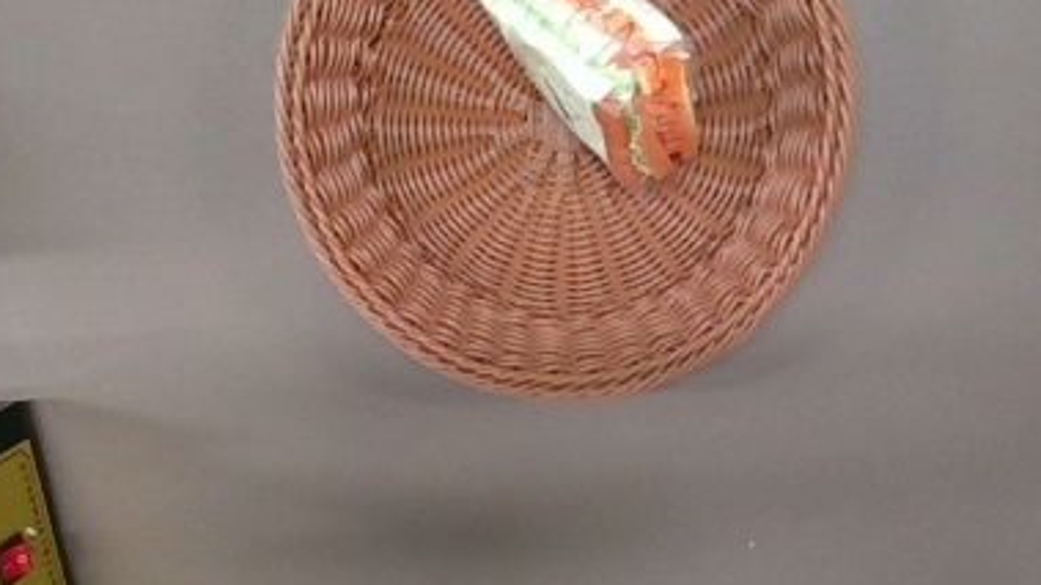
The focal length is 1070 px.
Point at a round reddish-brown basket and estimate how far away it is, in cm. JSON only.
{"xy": [457, 226], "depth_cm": 59.8}
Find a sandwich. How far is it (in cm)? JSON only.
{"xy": [589, 42], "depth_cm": 46.5}
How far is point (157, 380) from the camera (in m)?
0.652
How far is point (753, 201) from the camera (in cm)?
57.5
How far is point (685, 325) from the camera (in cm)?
58.0
